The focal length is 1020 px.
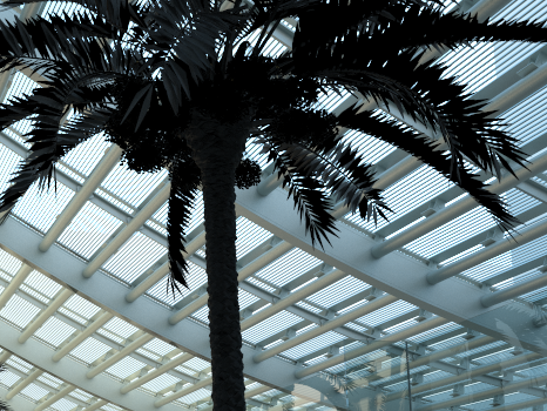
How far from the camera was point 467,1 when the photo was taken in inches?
427

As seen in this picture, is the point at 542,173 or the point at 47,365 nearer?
the point at 542,173

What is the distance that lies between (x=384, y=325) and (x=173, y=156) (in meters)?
10.4

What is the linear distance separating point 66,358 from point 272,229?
39.5ft

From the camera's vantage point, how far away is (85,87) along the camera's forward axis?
8.32m

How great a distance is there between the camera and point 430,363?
717 cm

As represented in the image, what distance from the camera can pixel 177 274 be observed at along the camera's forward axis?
32.0ft

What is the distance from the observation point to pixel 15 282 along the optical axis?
21.2m

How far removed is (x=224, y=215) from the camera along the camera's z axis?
7.76m

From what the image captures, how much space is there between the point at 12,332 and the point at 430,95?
63.1ft

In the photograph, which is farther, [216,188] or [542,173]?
[542,173]

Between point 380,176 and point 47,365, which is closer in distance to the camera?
point 380,176

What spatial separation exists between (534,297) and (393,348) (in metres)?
1.38

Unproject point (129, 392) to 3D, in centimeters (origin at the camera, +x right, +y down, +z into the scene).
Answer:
(-360, 466, 2536)

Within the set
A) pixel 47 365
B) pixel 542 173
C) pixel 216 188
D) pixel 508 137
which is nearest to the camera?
pixel 216 188

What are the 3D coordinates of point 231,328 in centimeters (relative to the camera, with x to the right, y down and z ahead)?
(-30, 89, 747)

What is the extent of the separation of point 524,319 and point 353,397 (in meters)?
1.38

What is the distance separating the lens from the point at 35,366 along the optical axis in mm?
24734

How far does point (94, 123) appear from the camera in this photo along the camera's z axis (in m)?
8.78

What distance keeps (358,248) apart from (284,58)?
23.7ft

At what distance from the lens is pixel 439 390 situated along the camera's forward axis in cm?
703

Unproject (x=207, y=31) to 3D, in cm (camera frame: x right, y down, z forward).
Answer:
(-40, -101, 635)

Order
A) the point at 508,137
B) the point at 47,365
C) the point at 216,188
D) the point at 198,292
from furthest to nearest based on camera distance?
the point at 47,365
the point at 198,292
the point at 508,137
the point at 216,188
